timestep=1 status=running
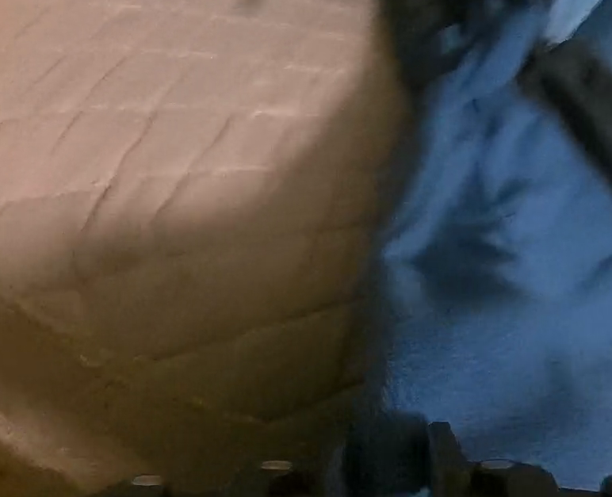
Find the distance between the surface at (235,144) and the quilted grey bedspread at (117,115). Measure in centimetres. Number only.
6.7
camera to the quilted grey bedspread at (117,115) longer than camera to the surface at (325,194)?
No.
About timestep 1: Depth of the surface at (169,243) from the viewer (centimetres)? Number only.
26.0
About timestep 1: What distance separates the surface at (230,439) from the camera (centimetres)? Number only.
23.1
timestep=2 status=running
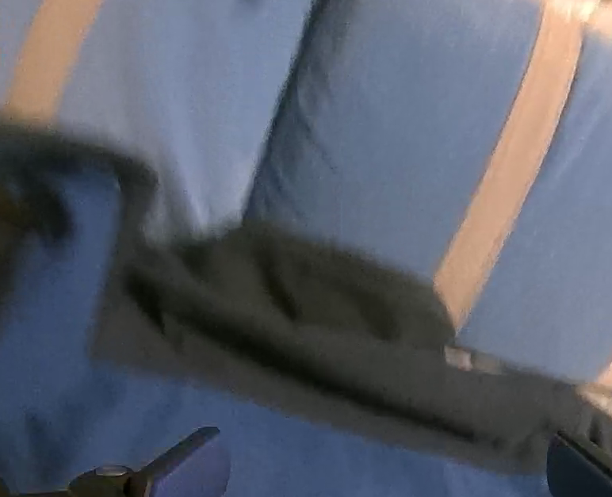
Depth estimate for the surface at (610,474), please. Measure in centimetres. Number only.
9.2
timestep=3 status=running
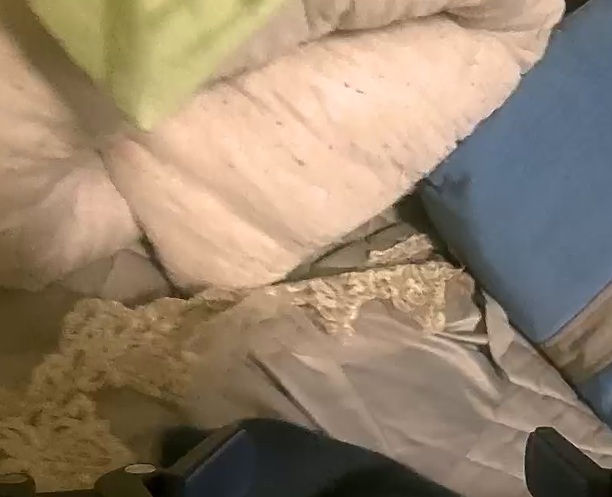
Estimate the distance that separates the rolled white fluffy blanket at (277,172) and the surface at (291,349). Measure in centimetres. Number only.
9.1
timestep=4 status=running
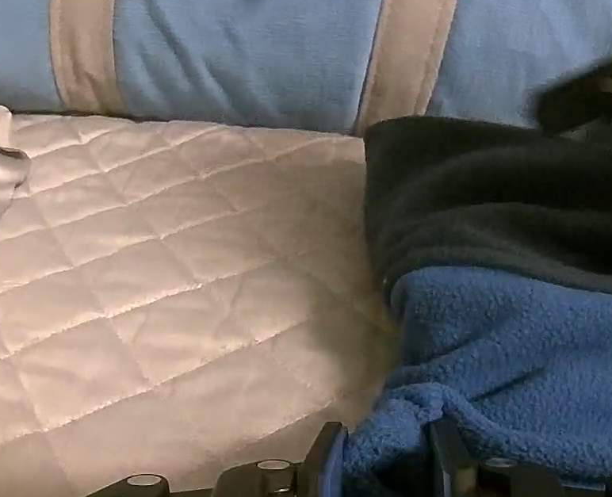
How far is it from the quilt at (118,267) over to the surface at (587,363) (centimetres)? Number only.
18.8
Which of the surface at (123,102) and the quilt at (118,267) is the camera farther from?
surface at (123,102)
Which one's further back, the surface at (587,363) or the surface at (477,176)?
surface at (477,176)
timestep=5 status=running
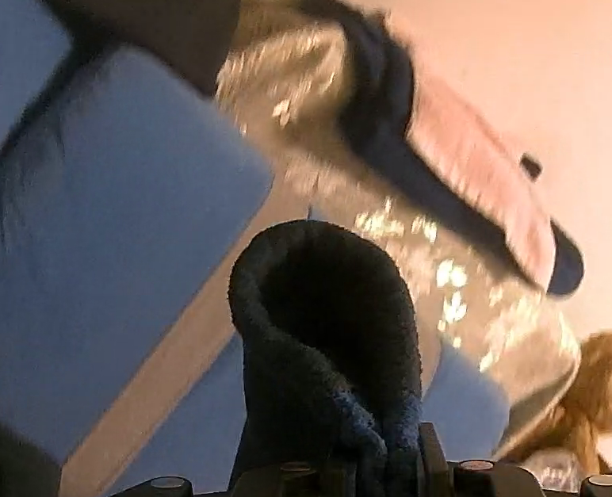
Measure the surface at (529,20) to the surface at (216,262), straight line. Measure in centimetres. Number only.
55.2
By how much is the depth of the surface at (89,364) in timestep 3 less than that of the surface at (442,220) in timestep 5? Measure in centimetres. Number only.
33.1
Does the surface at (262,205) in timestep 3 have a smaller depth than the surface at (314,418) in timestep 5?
No.
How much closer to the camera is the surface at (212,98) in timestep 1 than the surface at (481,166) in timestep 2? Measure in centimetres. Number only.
12.9
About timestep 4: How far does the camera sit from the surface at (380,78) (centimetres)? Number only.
32.0
